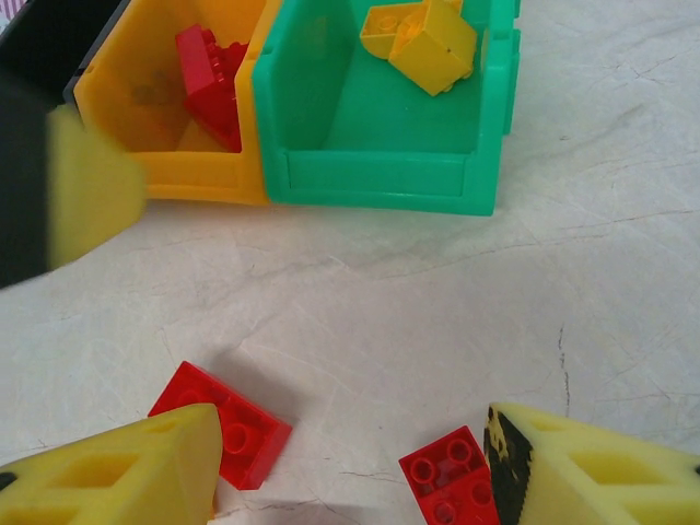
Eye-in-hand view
Question: Considering the orange bin at 129,92 and the red lego at 254,436, which is closer to the gripper's fingertip position?
Answer: The red lego

Question: Would the gripper's straight-line trajectory pass within 40mm of the green plastic bin at 353,136?
Answer: Yes

